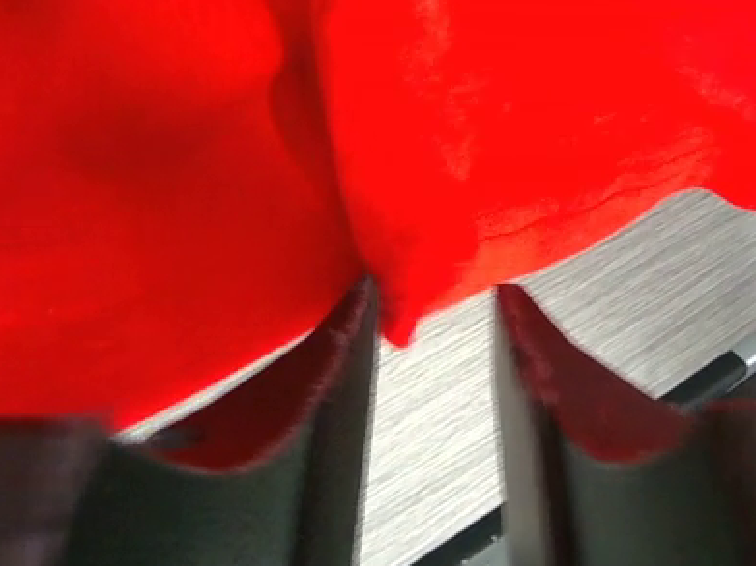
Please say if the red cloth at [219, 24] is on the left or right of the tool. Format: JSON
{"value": "left"}
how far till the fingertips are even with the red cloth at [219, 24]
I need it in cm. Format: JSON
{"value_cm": 1.3}
